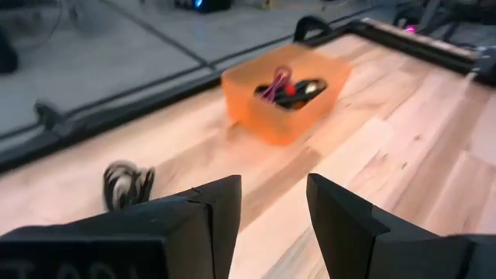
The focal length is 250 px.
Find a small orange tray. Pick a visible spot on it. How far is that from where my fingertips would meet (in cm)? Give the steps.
Where the fingertips would meet: pixel (273, 186), depth ~ 11.0 cm
Small orange tray: pixel (280, 124), depth ~ 32.7 cm
Forward = object depth - fingertip depth = 32.7 - 11.0 = 21.7 cm
Right of the fingertips ~ 2.8 cm
Down from the fingertips ~ -4.2 cm
Straight-line distance = sqrt(forward**2 + right**2 + down**2) = sqrt(21.7**2 + 2.8**2 + (-4.2)**2) = 22.3 cm
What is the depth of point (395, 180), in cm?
32.3
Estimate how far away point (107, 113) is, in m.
0.35
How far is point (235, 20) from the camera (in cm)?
335.2
